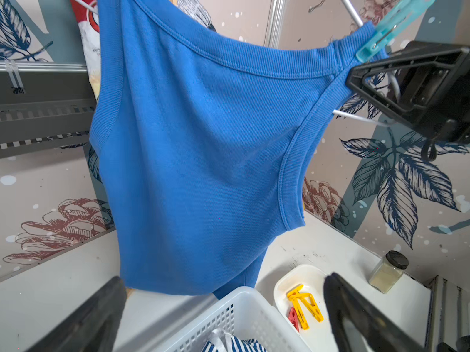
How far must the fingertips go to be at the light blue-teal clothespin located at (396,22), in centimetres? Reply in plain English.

Approximately 23.4 cm.

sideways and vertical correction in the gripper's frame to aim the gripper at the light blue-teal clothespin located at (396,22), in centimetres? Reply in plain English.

Move the gripper 14.7 cm right and 11.8 cm up.

